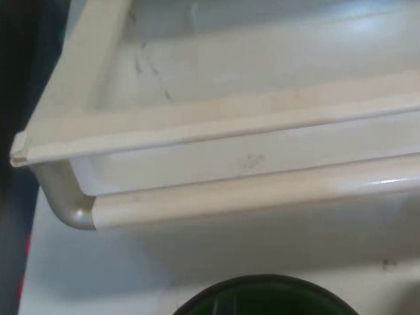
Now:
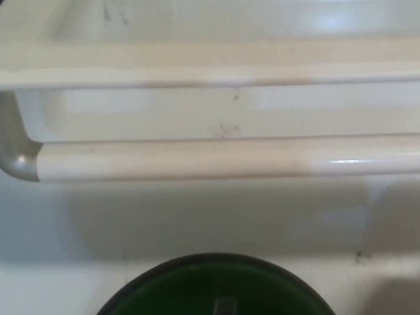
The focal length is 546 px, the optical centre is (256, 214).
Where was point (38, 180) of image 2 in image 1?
[95, 229]
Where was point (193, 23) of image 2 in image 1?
[214, 66]
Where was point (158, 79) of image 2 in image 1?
[186, 135]
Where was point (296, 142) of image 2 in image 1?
[311, 173]
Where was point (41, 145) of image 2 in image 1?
[94, 198]
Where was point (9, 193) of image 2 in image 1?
[68, 236]
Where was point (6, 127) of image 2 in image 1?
[65, 187]
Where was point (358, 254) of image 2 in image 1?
[385, 262]
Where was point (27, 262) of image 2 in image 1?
[89, 297]
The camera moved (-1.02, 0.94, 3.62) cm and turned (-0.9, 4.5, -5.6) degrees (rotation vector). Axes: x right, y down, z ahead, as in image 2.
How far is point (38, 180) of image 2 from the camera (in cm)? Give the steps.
In image 1: (95, 229)
Lens distortion: small
Corrected for the turn = (95, 229) rotated by (0.9, -4.5, 5.6) degrees = (47, 202)
Parallax in y = 202 - 180 = 22 px
Pixels from centre = 202 - 214 = -12 px
Depth = (focal length * move down - pixels from centre * move ahead) / parallax = (546 * 0.94 - (-12) * 3.62) / 22 = (513.24 - (-43.44)) / 22 = 556.68 / 22 = 25.3 cm
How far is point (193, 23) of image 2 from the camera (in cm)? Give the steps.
In image 1: (214, 66)
Lens distortion: small
Corrected for the turn = (214, 66) rotated by (0.9, -4.5, 5.6) degrees = (186, 50)
Parallax in y = 50 - 23 = 27 px
Pixels from centre = 50 - 214 = -164 px
Depth = (focal length * move down - pixels from centre * move ahead) / parallax = (546 * 0.94 - (-164) * 3.62) / 27 = (513.24 - (-593.68)) / 27 = 1106.92 / 27 = 41.0 cm
